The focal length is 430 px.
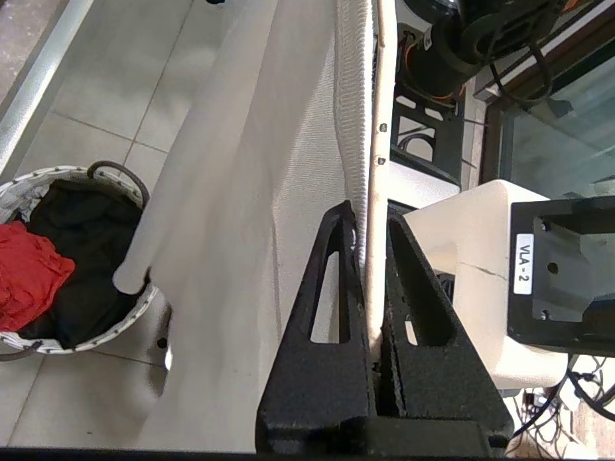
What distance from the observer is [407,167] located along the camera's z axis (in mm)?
564

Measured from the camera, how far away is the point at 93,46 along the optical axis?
1.40m

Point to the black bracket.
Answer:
(614, 268)

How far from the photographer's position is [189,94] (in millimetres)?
1404

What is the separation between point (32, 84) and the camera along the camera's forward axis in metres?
1.03

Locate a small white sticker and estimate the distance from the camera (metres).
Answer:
(522, 264), 0.273 metres

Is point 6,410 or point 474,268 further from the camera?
point 6,410

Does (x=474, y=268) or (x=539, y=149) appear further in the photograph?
(x=539, y=149)

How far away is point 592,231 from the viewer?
0.912ft

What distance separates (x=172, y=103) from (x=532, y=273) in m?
1.33

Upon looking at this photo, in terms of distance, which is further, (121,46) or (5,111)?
(121,46)

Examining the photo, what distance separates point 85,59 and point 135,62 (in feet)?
0.48

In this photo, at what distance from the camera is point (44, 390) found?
99.5 centimetres

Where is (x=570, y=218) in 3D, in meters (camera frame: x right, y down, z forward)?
(0.170, -0.008, 0.272)

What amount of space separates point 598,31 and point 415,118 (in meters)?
1.25

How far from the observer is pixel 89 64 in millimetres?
1371

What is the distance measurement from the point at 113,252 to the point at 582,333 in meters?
0.85

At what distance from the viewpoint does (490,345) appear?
0.27 m

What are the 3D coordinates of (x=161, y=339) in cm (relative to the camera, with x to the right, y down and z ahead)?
(-36.2, 27.1, 108.8)
